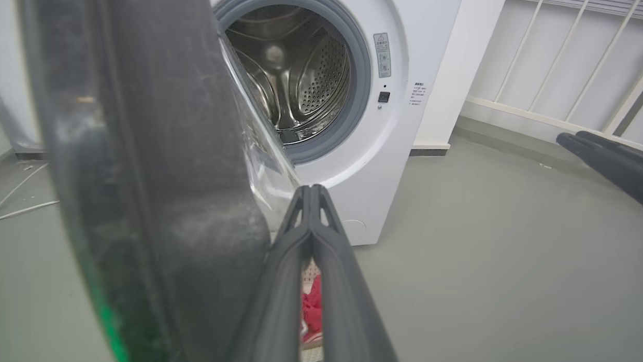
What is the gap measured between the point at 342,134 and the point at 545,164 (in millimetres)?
1609

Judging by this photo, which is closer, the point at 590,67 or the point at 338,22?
the point at 338,22

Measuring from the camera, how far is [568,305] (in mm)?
709

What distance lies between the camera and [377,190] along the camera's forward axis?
2.161 ft

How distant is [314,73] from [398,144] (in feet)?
1.480

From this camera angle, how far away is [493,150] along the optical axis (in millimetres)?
1557

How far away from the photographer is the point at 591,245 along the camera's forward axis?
0.928 meters

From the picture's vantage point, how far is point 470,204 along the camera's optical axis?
3.494ft

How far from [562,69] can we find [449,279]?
1557 millimetres

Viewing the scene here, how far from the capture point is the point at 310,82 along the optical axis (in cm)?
87.9

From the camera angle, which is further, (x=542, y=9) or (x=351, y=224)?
(x=542, y=9)

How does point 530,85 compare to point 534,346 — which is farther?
point 530,85

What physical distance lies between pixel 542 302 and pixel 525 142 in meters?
1.287

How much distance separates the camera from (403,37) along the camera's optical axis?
1.481ft

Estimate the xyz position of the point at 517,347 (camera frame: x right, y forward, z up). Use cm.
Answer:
(47.8, 60.2, -40.7)

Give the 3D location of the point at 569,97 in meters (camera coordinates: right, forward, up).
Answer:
(1.489, 1.444, 0.502)

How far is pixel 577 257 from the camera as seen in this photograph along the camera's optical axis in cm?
86.8
